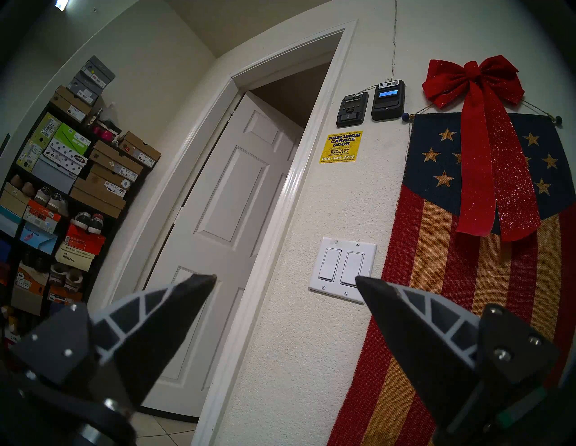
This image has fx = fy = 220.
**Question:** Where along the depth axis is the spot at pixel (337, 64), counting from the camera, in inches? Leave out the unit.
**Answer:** 29.3

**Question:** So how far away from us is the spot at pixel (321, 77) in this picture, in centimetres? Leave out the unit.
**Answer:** 129.5

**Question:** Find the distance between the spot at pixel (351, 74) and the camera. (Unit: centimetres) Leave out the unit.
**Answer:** 68.4

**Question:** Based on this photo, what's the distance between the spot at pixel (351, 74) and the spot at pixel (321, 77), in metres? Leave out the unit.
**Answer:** 0.736

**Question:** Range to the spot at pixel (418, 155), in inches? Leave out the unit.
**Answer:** 17.0

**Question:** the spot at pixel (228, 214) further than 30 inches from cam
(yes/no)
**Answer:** yes

